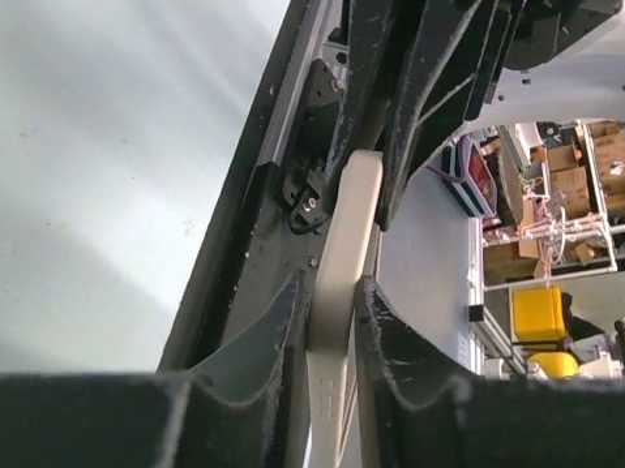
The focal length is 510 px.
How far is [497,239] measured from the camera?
3.580 meters

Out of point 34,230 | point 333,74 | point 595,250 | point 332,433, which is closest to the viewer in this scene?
point 332,433

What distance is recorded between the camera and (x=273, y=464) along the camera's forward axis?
0.062m

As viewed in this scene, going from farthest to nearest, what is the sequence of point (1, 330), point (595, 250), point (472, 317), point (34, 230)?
point (595, 250) > point (472, 317) > point (34, 230) > point (1, 330)

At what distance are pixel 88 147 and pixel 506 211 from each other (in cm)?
196.1

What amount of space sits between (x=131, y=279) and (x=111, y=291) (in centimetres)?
1.6

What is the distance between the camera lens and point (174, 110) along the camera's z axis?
37.6cm

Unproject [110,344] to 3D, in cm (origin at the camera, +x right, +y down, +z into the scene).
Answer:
(-11.6, 6.4, 29.9)

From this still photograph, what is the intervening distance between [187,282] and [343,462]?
0.230 metres

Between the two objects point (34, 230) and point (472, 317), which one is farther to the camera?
point (472, 317)

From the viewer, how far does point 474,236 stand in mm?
957

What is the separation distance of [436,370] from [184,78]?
363mm

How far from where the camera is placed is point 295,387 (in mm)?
89

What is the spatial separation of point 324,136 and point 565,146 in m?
4.357

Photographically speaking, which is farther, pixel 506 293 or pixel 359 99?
pixel 506 293

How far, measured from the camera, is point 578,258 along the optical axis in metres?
3.947

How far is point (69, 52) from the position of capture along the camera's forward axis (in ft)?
1.023

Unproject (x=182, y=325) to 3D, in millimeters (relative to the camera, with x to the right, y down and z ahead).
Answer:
(-87, 61, 348)

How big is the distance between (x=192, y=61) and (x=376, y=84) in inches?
10.73

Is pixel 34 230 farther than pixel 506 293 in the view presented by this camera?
No

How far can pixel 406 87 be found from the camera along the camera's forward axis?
168mm

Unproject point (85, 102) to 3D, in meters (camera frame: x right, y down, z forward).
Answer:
(-0.138, -0.081, 0.315)

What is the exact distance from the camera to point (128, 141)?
33.7 centimetres
